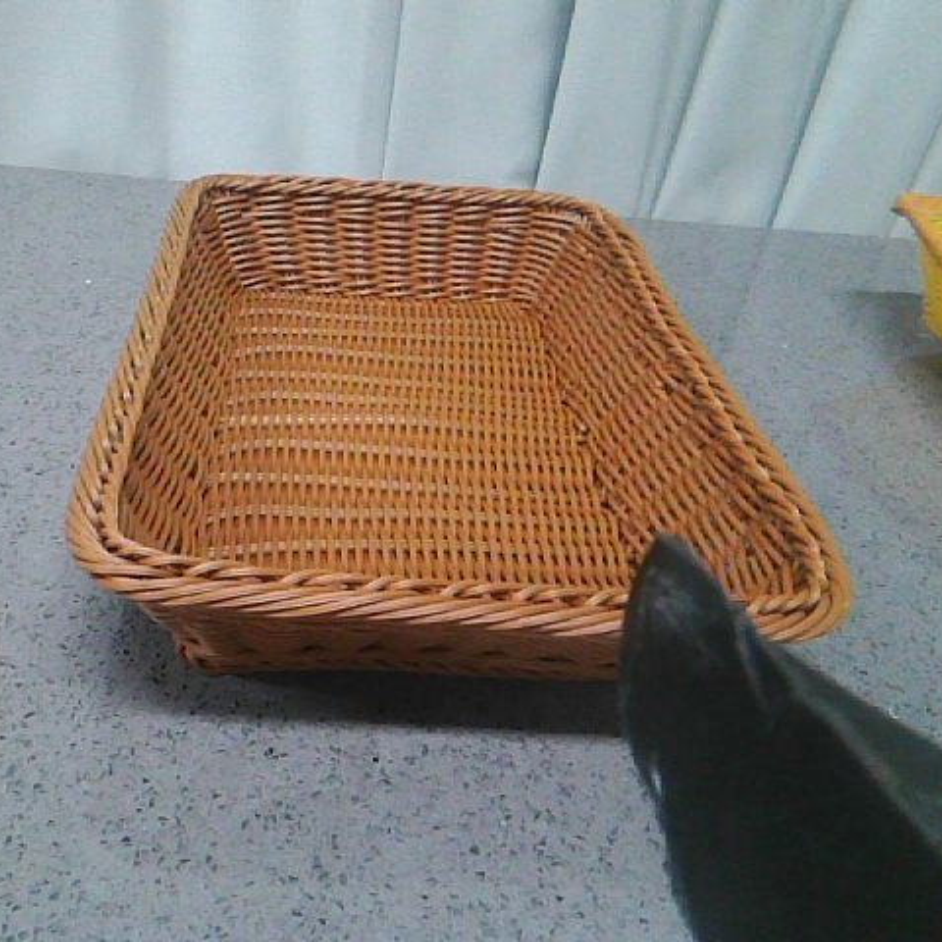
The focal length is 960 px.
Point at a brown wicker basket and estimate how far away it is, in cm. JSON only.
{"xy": [407, 417], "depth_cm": 45.0}
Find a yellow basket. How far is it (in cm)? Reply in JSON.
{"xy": [931, 214], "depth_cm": 57.7}
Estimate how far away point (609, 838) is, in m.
0.289
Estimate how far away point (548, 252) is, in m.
0.548
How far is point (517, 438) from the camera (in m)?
0.444
